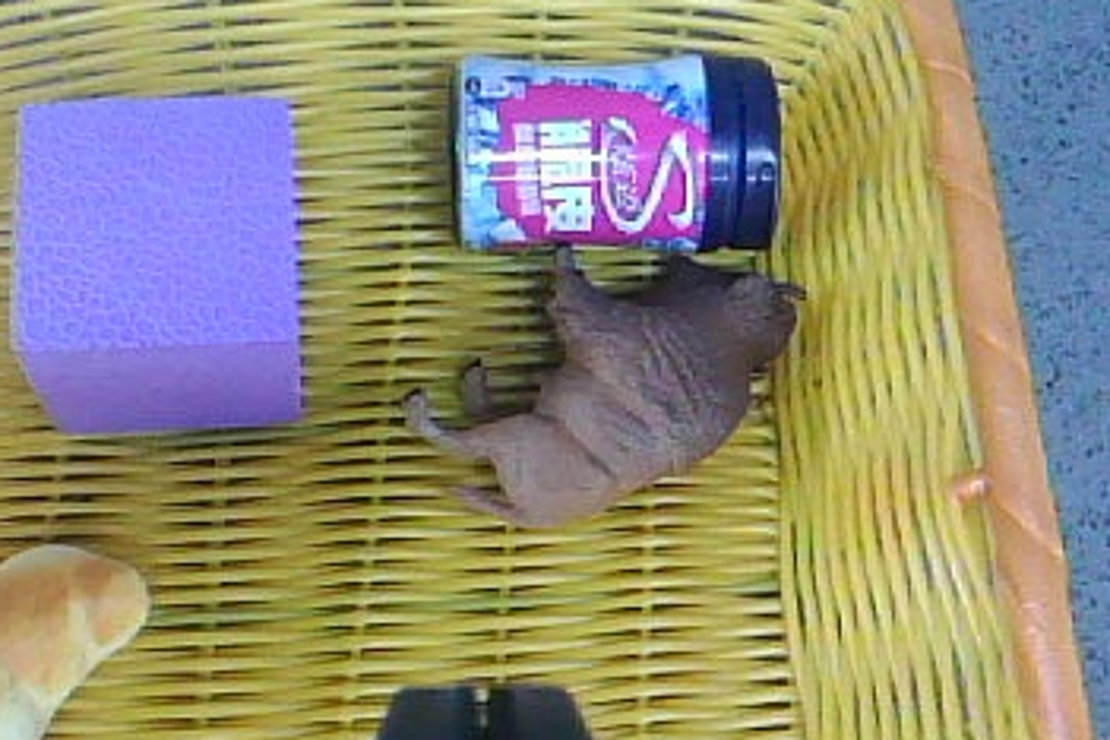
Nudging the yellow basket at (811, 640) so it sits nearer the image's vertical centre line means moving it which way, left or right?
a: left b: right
a
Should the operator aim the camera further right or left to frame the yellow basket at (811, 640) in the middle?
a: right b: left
a
